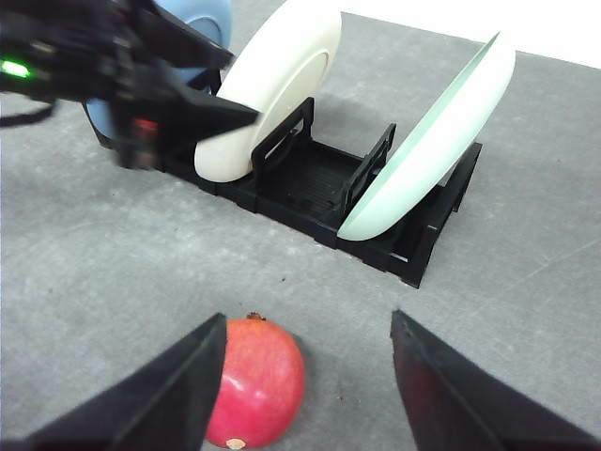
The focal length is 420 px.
Query: What's the distance between pixel [228, 241] and pixel [402, 30] (cm)?
Result: 48.8 cm
Query: Can you tell me whether pixel [541, 71] or pixel [384, 322] is closer to the camera?
Result: Pixel [384, 322]
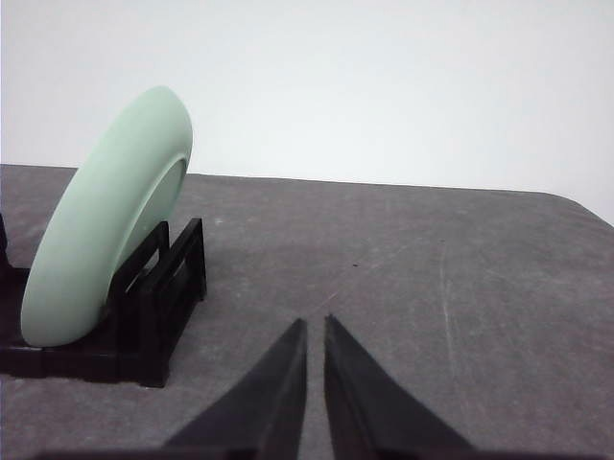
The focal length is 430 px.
Query: What's the distance between pixel [408, 335] and pixel [17, 418] (cm)?
Result: 28.3 cm
Query: Can you tell me whether pixel [269, 130] or pixel [119, 323] is closer to the camera?
Result: Pixel [119, 323]
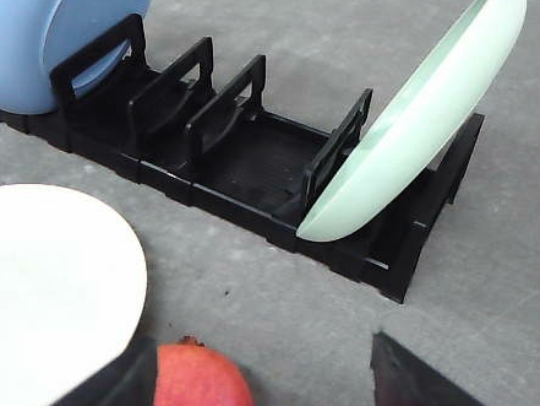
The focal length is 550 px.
Query: What's the distance between pixel [72, 141] and pixel [135, 107] (cm)?
Result: 9.4 cm
Query: Can you tell me whether pixel [135, 318] or pixel [135, 107] is closer to the camera?
Result: Pixel [135, 318]
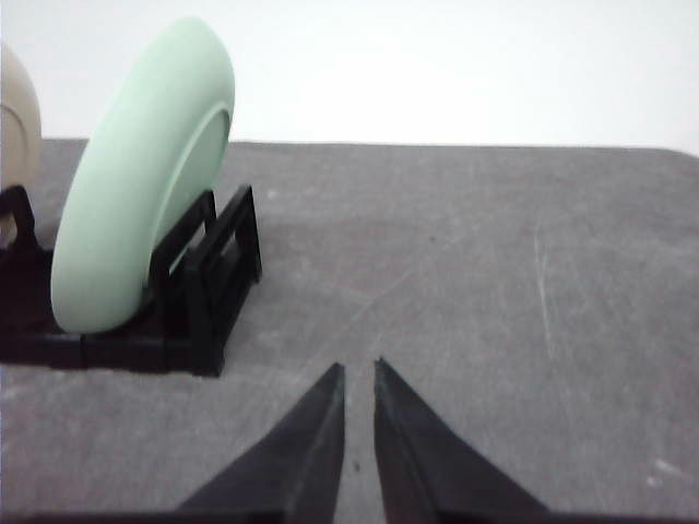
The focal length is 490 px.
Query: What's the distance between pixel [28, 474] and pixel [658, 120] (cm)?
Result: 78.5 cm
Query: Can you tell me whether pixel [333, 404] or pixel [28, 474] is closer to the camera?
Result: Pixel [333, 404]
